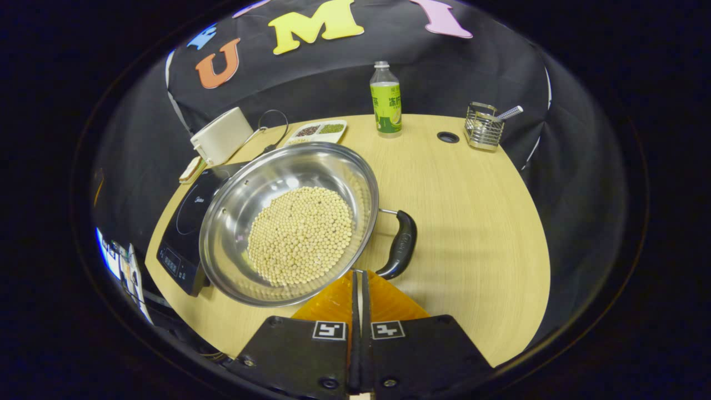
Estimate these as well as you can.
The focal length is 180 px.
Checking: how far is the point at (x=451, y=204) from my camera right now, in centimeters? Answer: 25.1cm
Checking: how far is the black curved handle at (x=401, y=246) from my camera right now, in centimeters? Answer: 16.1cm
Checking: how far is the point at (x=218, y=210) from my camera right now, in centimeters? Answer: 25.1cm
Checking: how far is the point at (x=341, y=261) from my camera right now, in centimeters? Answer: 21.3cm
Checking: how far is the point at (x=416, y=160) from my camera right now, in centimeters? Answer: 33.2cm
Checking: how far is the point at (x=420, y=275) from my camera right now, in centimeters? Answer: 19.4cm
